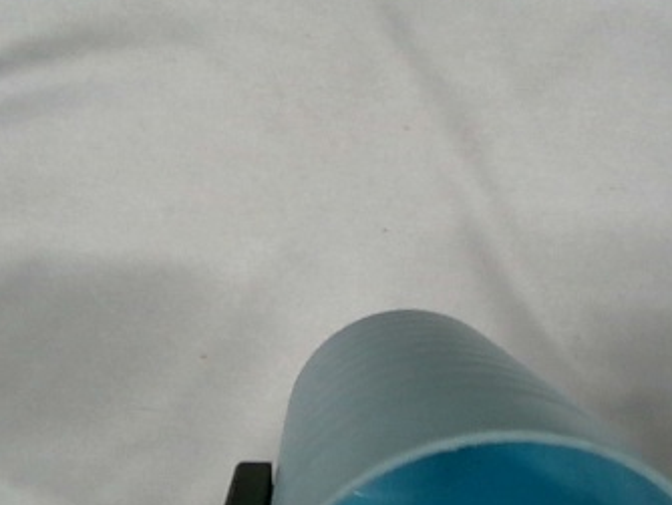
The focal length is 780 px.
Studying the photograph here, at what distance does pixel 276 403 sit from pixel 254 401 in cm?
1.0

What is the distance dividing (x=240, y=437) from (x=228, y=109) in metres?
0.153

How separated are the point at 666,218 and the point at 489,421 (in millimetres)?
281

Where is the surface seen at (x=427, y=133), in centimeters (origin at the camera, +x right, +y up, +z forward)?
(4.2, 5.4, 35.8)

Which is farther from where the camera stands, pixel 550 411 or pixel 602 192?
pixel 602 192

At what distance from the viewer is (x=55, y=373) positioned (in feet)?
1.183

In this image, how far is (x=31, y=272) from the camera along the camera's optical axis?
1.166 ft

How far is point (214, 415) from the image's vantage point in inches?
14.42

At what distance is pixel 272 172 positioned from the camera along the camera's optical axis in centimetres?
35.6

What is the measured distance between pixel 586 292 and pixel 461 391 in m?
0.249

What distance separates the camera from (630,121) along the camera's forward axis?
0.361 meters

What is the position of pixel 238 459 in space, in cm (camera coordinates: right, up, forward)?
(-4.6, -9.8, 36.9)

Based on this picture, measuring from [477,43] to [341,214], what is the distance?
3.93 inches

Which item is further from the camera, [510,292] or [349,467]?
[510,292]

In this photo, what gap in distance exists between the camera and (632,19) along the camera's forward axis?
35.6 centimetres

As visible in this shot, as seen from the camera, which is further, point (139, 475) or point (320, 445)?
point (139, 475)

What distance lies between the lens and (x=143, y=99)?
350 millimetres

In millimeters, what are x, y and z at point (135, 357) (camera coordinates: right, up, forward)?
(-93, -48, 362)

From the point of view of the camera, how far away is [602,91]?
1.179 feet

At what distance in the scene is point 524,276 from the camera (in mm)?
367

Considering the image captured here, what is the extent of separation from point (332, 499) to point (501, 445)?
0.321ft
